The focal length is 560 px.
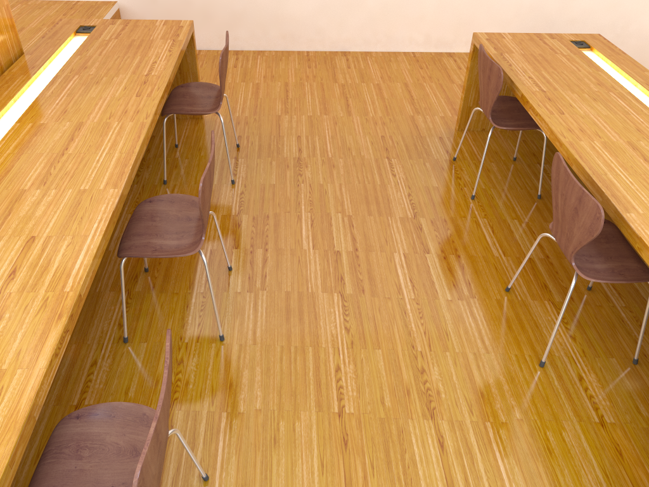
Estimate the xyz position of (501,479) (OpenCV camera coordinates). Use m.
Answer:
(0.55, 0.73, 1.73)

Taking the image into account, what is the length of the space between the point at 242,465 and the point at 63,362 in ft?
2.61

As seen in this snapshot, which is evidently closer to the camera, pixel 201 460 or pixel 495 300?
pixel 201 460

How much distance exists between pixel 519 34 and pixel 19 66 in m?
2.66

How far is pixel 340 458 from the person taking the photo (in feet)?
5.82

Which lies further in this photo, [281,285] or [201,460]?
[281,285]

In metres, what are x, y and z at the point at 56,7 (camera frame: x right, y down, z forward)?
(-2.00, -1.76, 4.19)

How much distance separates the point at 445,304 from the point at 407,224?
57 cm

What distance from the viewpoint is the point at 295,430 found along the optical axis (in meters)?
1.85

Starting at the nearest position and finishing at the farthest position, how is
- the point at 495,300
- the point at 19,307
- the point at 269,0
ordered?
the point at 19,307 → the point at 495,300 → the point at 269,0

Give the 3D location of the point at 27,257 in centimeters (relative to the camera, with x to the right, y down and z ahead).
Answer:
(-83, 4, 157)

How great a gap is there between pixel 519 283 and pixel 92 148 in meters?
1.82

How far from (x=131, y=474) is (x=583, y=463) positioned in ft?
4.48

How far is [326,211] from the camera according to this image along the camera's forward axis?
285 centimetres

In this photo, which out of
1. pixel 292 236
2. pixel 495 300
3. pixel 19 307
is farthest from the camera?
pixel 292 236

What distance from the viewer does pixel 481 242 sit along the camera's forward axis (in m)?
2.68

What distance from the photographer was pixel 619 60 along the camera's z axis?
2958mm

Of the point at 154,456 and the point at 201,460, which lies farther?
the point at 201,460

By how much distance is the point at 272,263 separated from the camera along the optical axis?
251 centimetres

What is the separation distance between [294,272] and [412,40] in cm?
300

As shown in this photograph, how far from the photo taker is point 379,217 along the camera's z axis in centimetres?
282

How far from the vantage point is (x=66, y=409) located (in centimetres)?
188

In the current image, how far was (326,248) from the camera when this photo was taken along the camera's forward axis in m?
2.60
